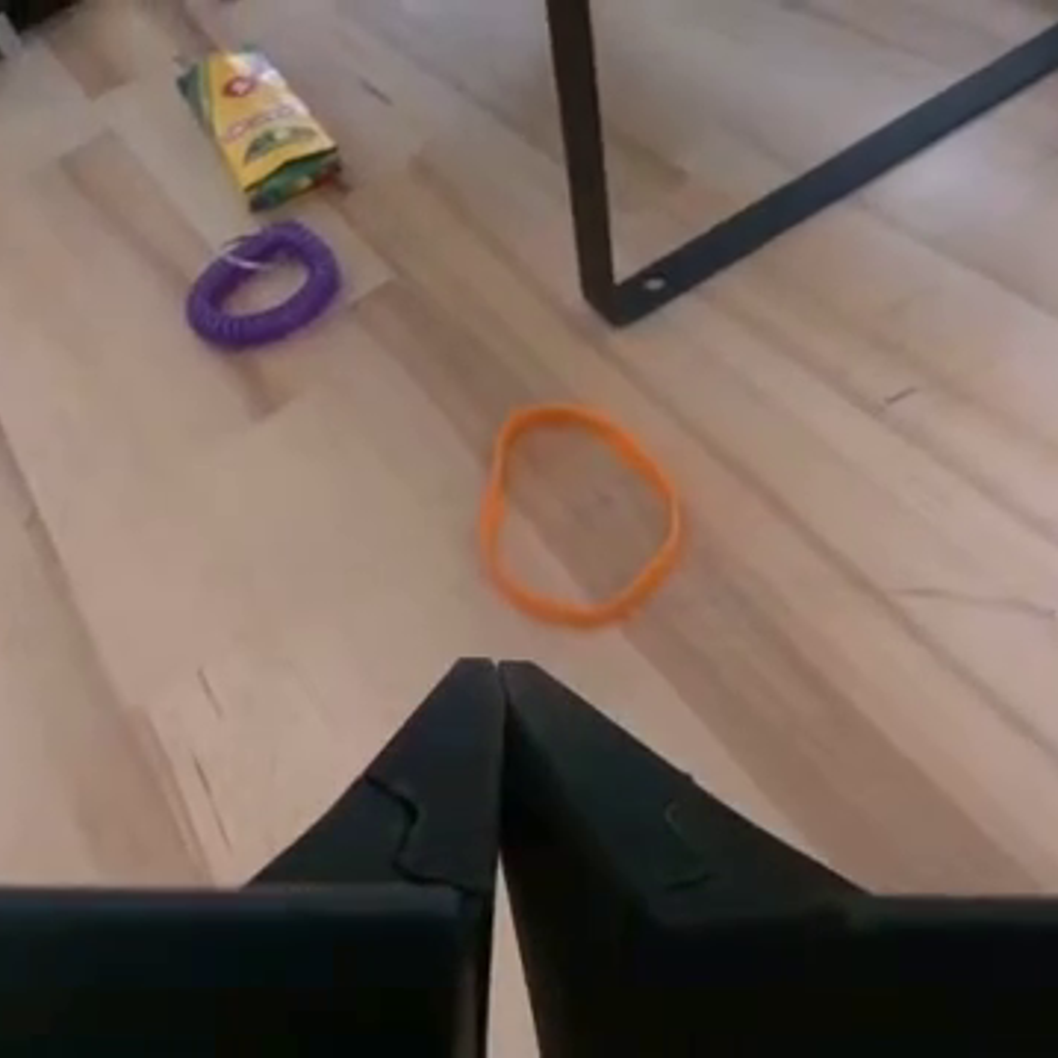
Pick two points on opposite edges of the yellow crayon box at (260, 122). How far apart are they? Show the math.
Actual size ≈ 3.5 cm
Edges: (221, 146), (299, 99)
Apparent size = √((299 - 221)² + (146 - 99)²) = 91 px
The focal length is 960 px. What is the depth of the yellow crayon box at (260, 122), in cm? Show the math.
Depth = focal length · actual size / apparent size = 960 · 3.5 / 91 = 36.9 cm
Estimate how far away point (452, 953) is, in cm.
3.4
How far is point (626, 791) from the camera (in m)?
0.072
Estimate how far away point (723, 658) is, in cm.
21.5
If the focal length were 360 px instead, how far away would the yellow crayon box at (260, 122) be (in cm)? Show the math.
Depth = focal length · actual size / apparent size = 360 · 3.5 / 91 = 13.8 cm
